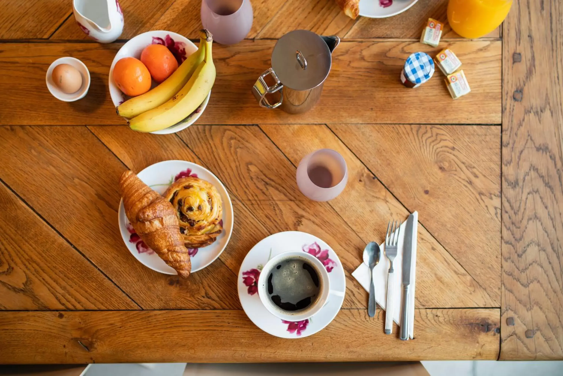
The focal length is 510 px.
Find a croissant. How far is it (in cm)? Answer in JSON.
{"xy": [154, 222], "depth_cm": 79.1}
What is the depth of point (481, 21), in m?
0.863
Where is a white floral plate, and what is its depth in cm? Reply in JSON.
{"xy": [160, 185], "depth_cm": 86.7}
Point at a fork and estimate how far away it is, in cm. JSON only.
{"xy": [391, 274], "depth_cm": 87.8}
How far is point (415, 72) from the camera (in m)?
0.873
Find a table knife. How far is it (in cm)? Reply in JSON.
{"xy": [407, 274], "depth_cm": 87.8}
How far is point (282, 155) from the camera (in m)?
0.898
